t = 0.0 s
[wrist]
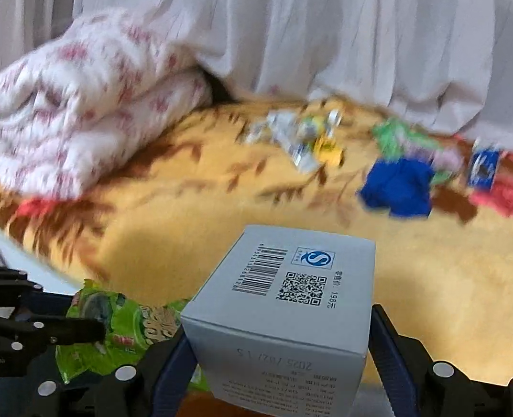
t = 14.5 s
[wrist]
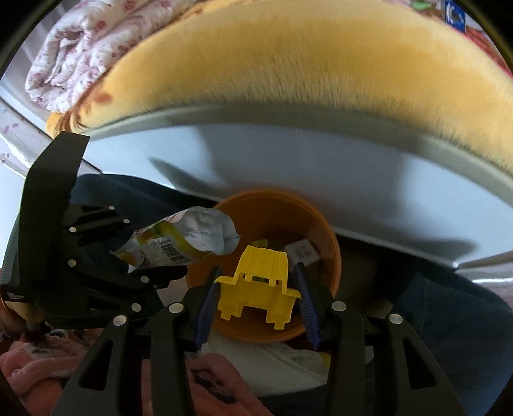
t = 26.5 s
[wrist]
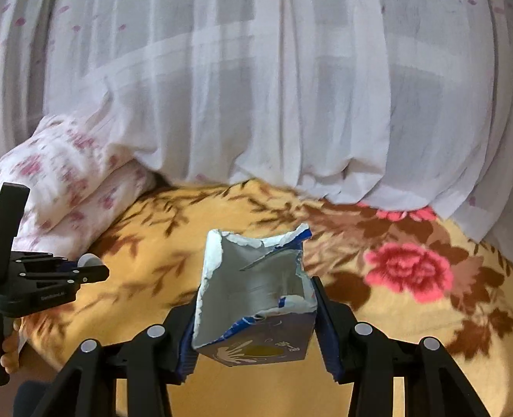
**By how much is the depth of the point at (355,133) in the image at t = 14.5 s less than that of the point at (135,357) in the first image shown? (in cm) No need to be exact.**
5

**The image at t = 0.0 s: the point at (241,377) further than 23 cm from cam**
no

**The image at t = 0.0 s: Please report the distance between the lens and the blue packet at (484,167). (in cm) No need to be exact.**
38

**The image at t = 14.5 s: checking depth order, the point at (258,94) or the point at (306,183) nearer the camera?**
point at (258,94)

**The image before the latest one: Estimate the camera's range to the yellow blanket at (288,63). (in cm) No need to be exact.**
8

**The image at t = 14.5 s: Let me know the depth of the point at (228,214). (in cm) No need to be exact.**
35

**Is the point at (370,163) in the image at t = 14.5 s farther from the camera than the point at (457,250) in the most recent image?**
no

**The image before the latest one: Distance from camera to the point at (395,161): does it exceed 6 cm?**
yes

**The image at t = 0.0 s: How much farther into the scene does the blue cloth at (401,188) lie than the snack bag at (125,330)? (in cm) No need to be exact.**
17

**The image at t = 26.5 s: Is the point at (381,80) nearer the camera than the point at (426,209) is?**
yes

